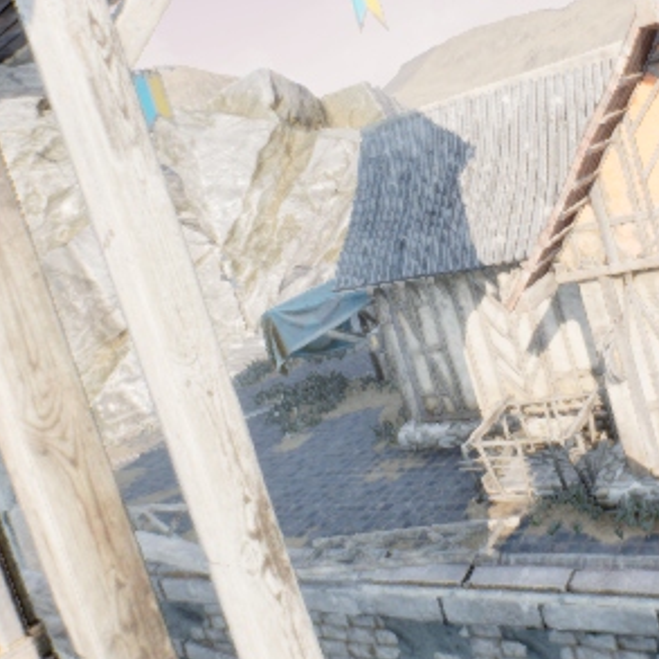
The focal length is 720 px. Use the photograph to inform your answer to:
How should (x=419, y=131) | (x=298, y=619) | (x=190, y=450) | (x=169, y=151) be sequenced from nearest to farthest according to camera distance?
(x=190, y=450) → (x=298, y=619) → (x=419, y=131) → (x=169, y=151)

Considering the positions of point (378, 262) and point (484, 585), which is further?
point (378, 262)

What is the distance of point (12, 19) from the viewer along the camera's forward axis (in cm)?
475

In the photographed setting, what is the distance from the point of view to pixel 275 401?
2183cm

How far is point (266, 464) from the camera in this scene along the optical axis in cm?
1694

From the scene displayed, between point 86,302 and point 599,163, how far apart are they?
31842 mm

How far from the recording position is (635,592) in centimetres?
805

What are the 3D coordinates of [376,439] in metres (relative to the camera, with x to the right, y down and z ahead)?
(1.12, 2.24, 15.93)

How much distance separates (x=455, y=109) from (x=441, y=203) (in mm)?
2118

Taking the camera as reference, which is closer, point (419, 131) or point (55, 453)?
point (55, 453)

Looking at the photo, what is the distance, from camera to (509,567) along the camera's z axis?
944 centimetres

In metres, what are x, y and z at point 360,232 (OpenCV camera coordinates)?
(0.68, -1.97, 14.42)

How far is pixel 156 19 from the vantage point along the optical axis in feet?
11.2

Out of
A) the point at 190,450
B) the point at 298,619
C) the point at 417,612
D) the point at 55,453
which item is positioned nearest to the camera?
the point at 55,453

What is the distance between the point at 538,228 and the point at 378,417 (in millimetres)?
7069

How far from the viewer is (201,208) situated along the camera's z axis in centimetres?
3640

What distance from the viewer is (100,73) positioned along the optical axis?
10.5 feet

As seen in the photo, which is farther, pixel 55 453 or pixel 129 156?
pixel 129 156

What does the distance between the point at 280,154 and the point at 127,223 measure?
117 feet

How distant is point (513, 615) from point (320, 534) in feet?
14.2

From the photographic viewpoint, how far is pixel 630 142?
311 inches

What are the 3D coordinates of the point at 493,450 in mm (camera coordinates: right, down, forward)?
(3036, 2155, 13213)

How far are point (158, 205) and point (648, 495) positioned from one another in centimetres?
841
